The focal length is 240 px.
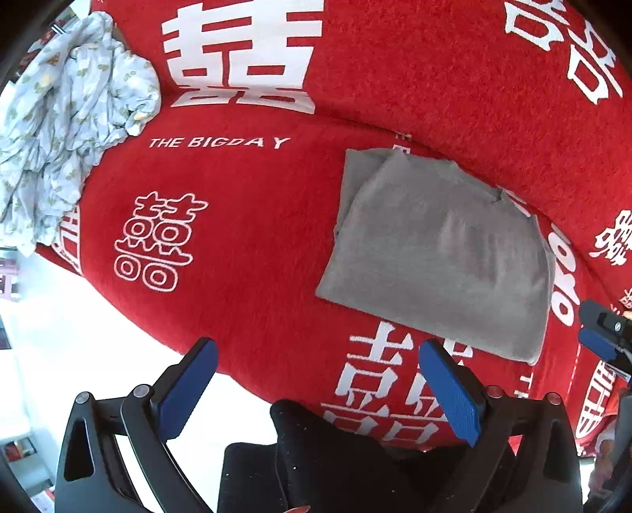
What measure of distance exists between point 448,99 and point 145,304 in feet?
1.92

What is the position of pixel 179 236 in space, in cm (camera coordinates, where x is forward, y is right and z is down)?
(35.2, -22.4, -5.1)

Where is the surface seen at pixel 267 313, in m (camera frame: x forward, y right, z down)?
(0.340, -0.071, 0.065)

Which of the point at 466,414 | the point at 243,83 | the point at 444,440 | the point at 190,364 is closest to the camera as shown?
the point at 466,414

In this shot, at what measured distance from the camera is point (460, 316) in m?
0.31

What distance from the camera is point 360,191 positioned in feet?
1.12

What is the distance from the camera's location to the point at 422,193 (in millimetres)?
346

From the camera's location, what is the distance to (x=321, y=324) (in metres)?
0.33

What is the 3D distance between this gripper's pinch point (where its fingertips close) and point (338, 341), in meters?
0.21

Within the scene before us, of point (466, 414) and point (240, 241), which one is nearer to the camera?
point (466, 414)

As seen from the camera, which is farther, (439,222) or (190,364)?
(439,222)

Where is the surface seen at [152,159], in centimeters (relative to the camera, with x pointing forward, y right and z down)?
(37.9, -33.6, -22.1)

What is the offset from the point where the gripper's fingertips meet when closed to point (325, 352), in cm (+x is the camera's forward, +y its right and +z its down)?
(19.4, 1.1, 8.2)

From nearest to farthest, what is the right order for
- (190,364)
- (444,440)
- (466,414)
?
1. (466,414)
2. (190,364)
3. (444,440)

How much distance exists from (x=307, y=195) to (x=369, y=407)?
1.098 ft

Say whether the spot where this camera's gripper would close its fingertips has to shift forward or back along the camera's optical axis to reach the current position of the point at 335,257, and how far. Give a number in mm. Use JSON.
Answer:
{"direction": "forward", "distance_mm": 194}

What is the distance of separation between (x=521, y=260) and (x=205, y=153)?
60.1 cm

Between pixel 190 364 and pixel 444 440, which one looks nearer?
pixel 190 364

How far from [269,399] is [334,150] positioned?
1.400 feet

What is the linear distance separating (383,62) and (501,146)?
0.22 meters

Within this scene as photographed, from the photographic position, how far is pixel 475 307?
31.0 centimetres

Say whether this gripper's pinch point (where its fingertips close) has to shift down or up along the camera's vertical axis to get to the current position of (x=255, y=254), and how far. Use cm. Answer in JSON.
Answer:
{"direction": "up", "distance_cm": 5.5}

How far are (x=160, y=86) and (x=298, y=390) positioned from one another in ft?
2.34

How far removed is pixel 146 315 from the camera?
0.36m

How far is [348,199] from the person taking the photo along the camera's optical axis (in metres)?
0.35

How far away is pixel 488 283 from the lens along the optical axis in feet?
1.02

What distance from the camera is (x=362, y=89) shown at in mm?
300
